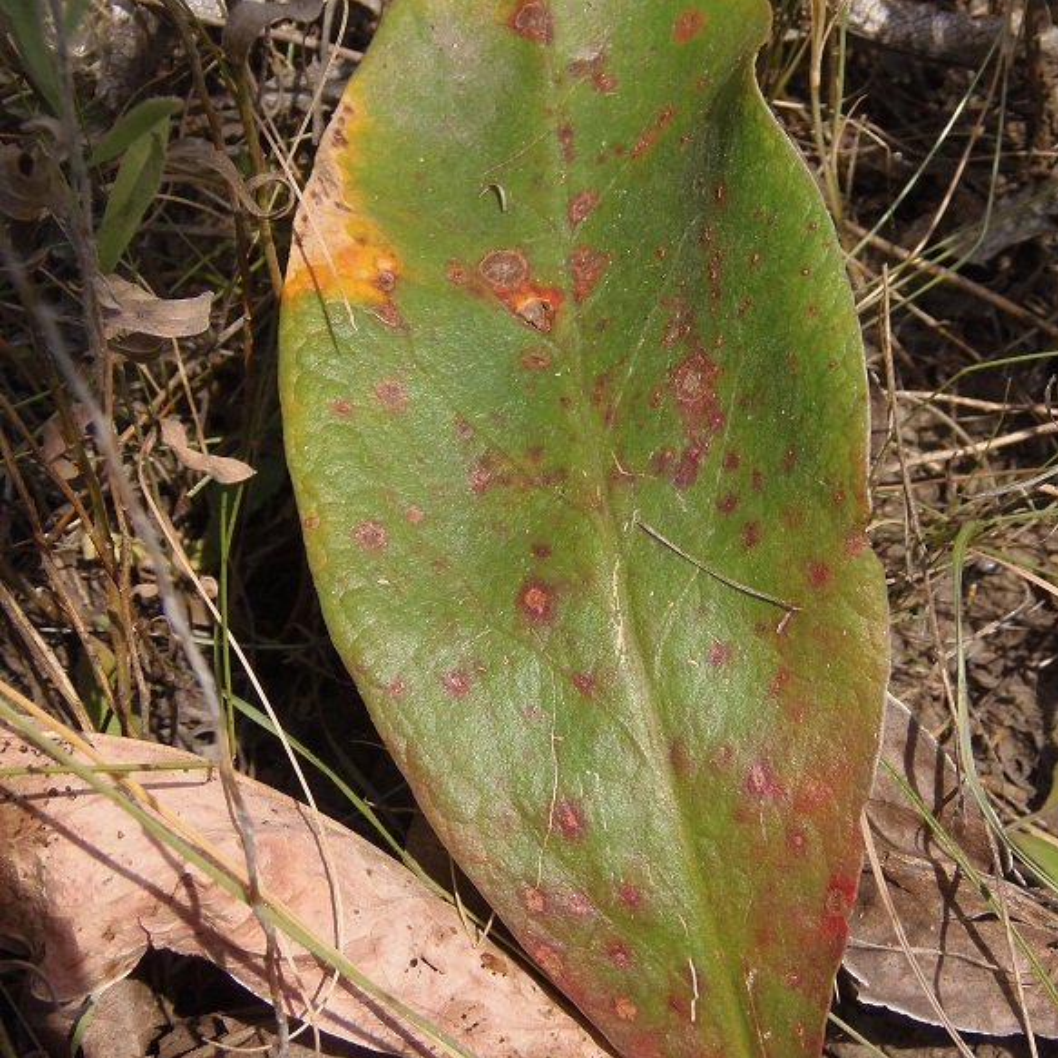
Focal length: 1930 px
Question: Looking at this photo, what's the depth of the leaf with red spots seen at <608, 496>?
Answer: Somewhere near 21.5 cm.

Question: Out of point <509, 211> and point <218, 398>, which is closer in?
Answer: Point <509, 211> is closer.

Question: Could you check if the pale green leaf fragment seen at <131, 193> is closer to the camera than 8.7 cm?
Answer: Nope.

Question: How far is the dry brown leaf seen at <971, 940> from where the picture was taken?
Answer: It's about 23.1 cm away.

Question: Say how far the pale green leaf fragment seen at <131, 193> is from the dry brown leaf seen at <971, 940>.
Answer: 12.8 cm

